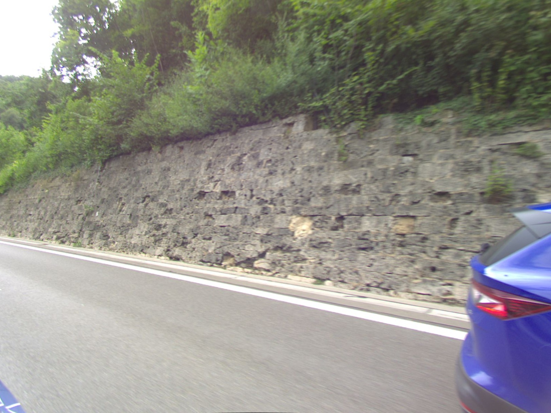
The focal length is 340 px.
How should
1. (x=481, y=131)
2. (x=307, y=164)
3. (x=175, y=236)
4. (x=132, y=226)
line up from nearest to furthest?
1. (x=481, y=131)
2. (x=307, y=164)
3. (x=175, y=236)
4. (x=132, y=226)

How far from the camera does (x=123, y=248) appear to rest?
11.8m

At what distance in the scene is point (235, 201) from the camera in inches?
362

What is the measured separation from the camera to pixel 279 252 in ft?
25.6

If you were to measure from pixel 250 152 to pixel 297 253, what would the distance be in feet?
11.3

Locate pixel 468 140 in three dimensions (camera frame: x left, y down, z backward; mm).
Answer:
(-3327, -1110, -6120)

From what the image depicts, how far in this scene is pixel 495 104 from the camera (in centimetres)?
613

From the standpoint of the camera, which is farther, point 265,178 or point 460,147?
point 265,178

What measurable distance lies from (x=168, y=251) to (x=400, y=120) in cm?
727

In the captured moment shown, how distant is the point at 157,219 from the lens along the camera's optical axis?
11.2 meters

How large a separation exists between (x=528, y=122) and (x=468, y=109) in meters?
1.00

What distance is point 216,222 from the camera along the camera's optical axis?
9358 millimetres

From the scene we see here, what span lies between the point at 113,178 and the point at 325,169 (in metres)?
10.6

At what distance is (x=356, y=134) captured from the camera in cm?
762

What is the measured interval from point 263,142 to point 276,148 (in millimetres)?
569

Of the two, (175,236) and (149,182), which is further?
(149,182)

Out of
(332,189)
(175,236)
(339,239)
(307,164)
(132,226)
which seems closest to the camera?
(339,239)

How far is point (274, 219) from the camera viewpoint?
26.7 feet

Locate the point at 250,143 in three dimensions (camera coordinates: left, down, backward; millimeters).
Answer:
(724, -1752, -9700)

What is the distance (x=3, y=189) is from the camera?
81.2 feet

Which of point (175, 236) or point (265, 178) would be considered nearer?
point (265, 178)

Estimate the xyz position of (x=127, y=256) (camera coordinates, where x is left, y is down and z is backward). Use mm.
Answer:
(4925, 1626, -11220)

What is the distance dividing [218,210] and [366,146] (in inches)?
170
